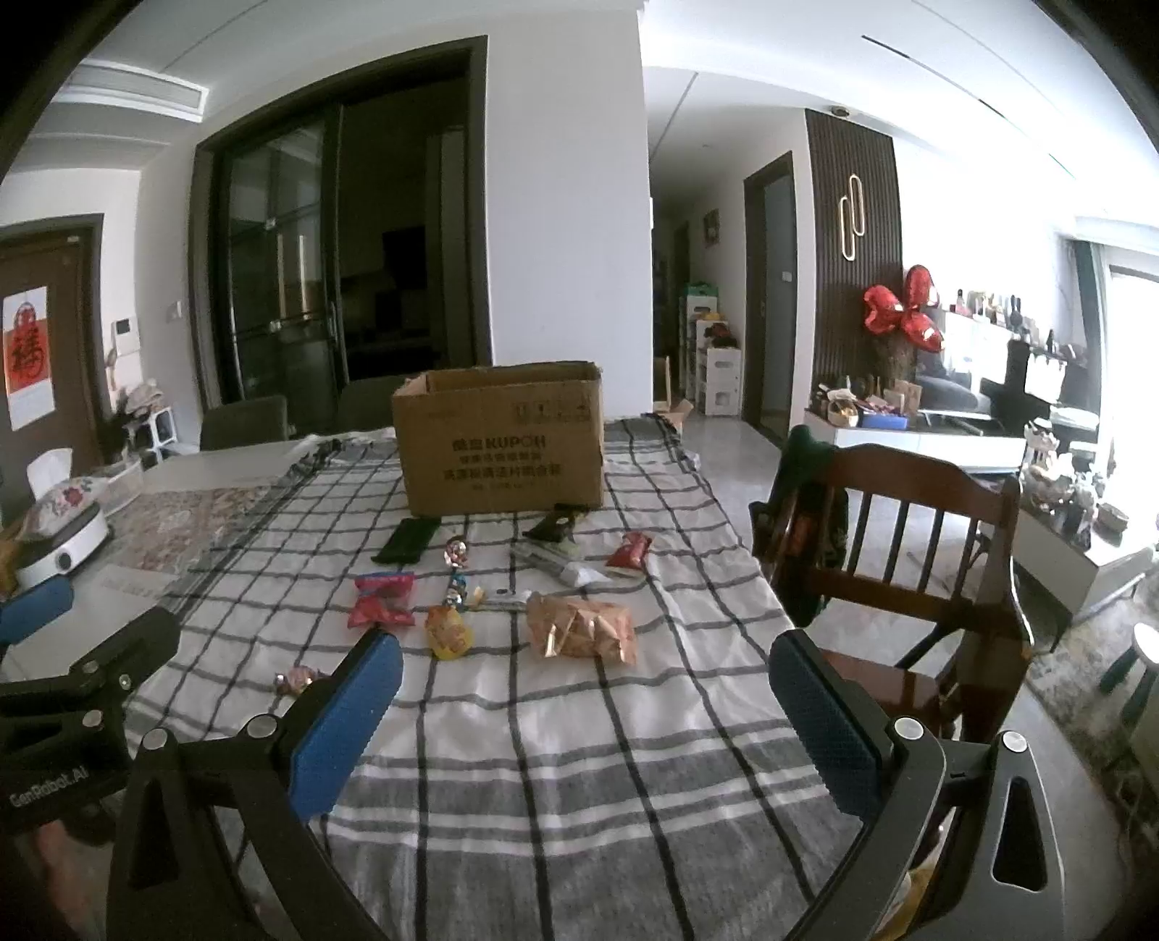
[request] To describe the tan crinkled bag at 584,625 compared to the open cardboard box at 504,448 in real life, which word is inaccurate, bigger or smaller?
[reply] bigger
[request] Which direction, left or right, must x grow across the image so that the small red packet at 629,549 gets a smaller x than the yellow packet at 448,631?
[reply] left
